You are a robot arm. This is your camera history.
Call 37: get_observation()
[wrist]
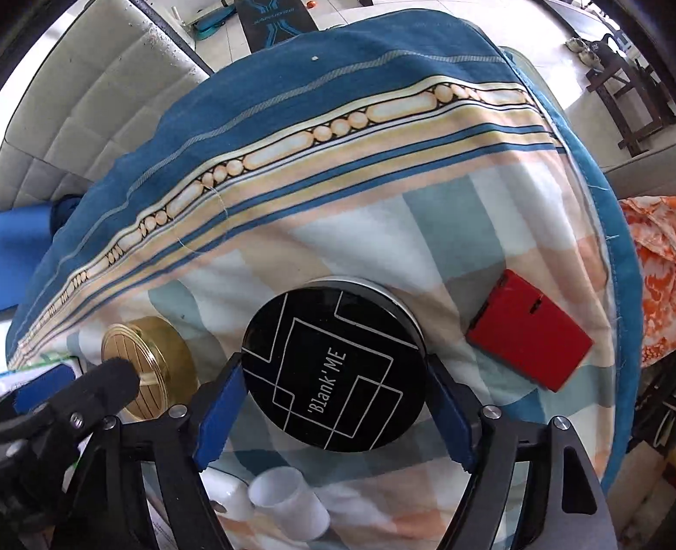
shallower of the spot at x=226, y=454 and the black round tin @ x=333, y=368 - the black round tin @ x=333, y=368
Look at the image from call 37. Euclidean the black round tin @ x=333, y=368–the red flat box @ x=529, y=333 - 7.9 centimeters
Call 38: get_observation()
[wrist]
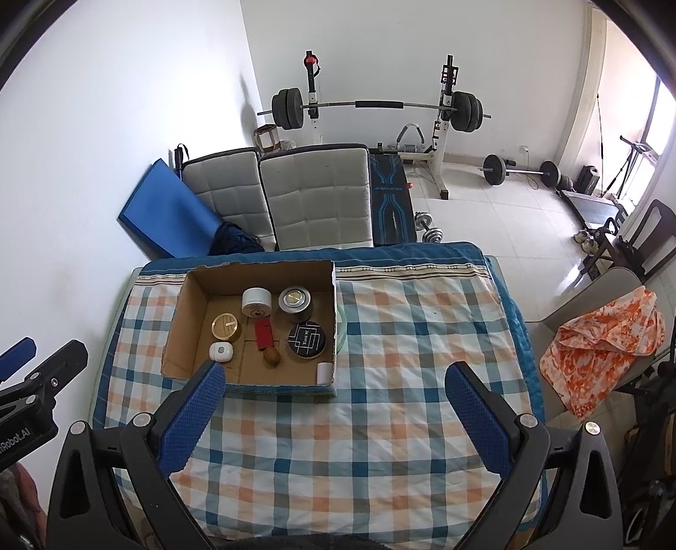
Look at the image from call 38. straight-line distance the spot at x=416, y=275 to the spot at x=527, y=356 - 33.0 centimeters
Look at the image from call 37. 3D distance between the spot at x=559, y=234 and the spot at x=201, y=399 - 14.8 centimeters
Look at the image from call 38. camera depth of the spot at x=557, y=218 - 179.4 centimeters
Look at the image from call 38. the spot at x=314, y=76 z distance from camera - 146.9 centimeters
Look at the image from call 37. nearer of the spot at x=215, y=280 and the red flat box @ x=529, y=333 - the red flat box @ x=529, y=333
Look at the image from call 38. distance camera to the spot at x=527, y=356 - 46.5 centimeters
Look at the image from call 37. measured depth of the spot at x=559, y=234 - 8.0 centimeters
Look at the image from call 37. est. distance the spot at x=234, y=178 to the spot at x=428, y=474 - 16.9 centimeters
